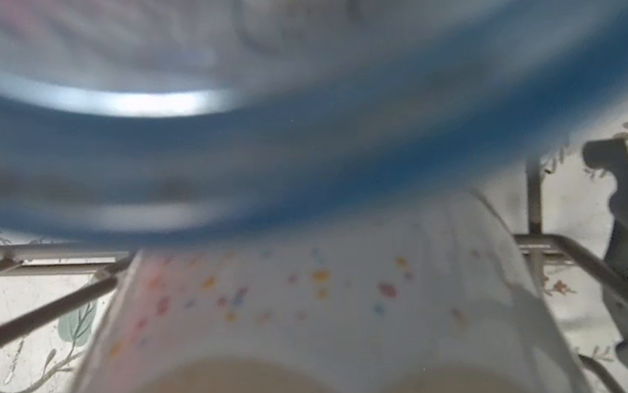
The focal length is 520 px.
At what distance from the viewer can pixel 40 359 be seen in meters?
0.23

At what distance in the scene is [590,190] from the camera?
0.19m

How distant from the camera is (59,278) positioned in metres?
0.22

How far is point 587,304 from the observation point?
0.19 m

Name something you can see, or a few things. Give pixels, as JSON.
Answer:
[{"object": "cream cup", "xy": [321, 307]}]

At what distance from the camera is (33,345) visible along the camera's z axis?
0.747 feet
